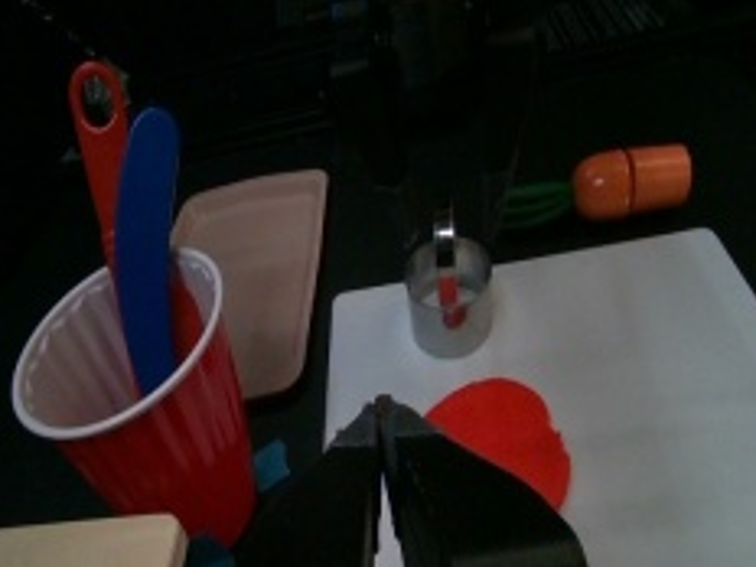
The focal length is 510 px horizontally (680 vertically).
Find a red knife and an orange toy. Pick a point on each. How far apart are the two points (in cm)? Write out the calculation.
Red knife: at (96, 135), depth ≈ 25.6 cm
Orange toy: at (640, 177), depth ≈ 36.1 cm
Offset in the image plane ≈ 33.2 cm
Depth offset = 36.1 - 25.6 = 10.5 cm
Distance = √(offset in the image plane² + depth offset²) = √(33.2² + 10.5²) = 34.8 cm
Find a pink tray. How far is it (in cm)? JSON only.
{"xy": [262, 265], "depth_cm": 44.4}
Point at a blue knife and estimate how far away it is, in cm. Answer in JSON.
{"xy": [148, 232], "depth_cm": 25.5}
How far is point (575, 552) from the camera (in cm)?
7.3
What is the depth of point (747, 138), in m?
0.414
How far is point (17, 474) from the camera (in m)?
0.358
